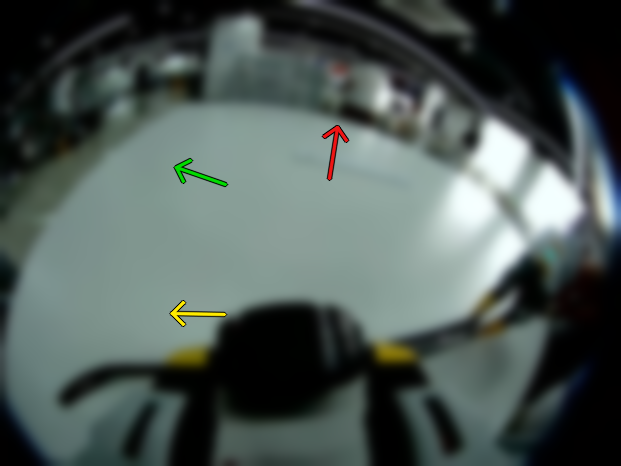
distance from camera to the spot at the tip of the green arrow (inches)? Roughly 11.0 in.
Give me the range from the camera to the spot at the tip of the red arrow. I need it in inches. Roughly 25.5 in.
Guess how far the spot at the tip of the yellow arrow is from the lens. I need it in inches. Roughly 5.7 in.
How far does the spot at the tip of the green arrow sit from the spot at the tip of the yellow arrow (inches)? Roughly 9.7 in.
